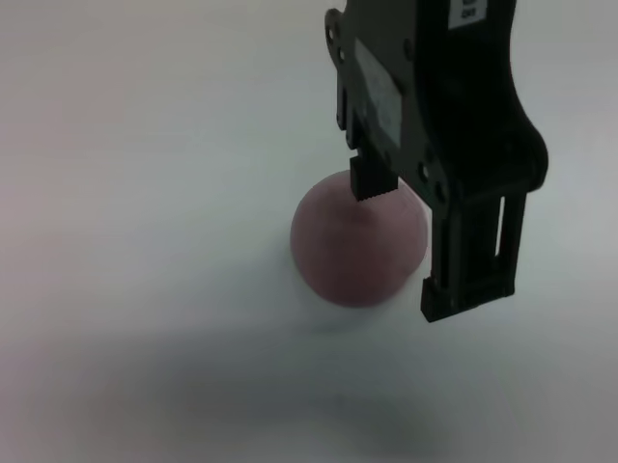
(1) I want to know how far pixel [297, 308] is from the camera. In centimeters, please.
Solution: Approximately 31.9cm.
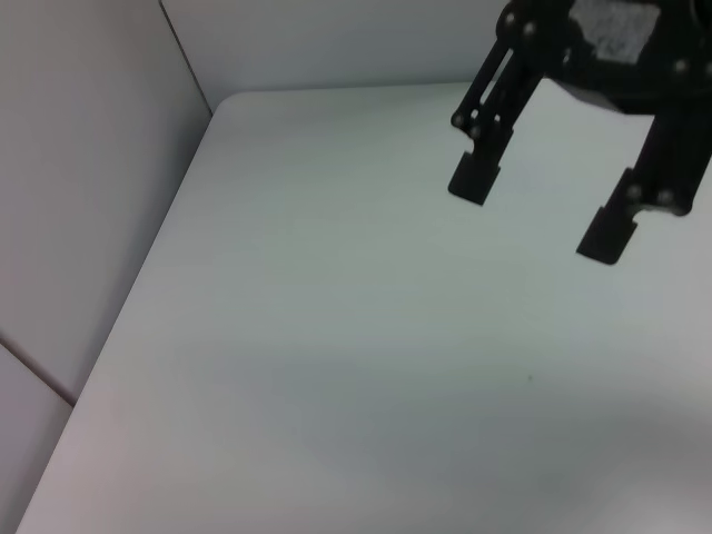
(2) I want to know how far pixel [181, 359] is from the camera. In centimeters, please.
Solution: Approximately 57.3cm.
